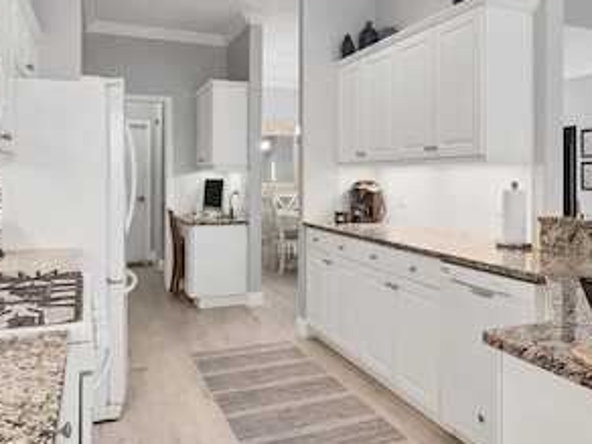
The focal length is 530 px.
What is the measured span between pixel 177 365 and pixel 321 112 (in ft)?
7.18

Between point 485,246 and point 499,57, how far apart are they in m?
1.02

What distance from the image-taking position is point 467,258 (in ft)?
7.92

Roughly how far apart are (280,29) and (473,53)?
3.39 metres

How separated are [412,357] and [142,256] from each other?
17.0 ft

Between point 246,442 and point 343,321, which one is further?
point 343,321

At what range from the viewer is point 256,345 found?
13.7ft

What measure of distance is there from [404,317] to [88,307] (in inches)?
66.7

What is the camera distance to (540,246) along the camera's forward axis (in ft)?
8.23

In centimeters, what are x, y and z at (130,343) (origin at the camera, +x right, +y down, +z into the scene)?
(-125, 91, 427)

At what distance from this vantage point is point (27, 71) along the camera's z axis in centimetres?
308

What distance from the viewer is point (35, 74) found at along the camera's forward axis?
11.4ft

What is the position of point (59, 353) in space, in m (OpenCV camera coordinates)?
(-0.52, 0.29, 1.25)

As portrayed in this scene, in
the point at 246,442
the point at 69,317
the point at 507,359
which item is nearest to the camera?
the point at 507,359

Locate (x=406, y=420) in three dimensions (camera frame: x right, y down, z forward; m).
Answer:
(0.59, 1.03, 2.87)

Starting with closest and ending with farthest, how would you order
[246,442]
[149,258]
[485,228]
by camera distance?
[246,442] < [485,228] < [149,258]

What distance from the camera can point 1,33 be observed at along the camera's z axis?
2.25m

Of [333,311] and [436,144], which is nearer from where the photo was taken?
[436,144]

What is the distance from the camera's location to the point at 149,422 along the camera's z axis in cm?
292

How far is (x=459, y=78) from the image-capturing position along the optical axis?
2891 millimetres

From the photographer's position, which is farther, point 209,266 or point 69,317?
point 209,266

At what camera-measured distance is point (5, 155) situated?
2.49 meters

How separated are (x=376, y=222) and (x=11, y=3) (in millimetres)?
2794
